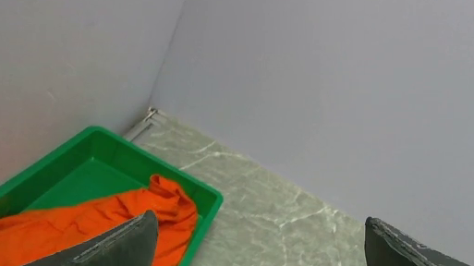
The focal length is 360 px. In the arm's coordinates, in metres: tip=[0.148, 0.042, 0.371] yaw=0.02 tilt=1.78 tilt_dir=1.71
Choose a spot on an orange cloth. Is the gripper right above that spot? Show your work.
Orange cloth: at (21, 238)
Where the gripper would land: below the image
Error right in the image ≈ -0.168 m
Error up in the image ≈ 0.196 m
Image right, in the arm's axes = (cos(yaw), sin(yaw)) = (cos(0.02), sin(0.02)) = (1.000, 0.020)
Image up, in the arm's axes = (-sin(yaw), cos(yaw)) = (-0.020, 1.000)
Move = error right × image right + error up × image up = -0.168 × (1.000, 0.020) + 0.196 × (-0.020, 1.000) = (-0.172, 0.193) m
Goal = tip + move = (0.148, 0.042) + (-0.172, 0.193) = (-0.024, 0.235) m
Length of the move = √((-0.172)² + 0.193²) = 0.259 m
Lined up (within 0.02 m)? 0.259 ≥ 0.02, so no
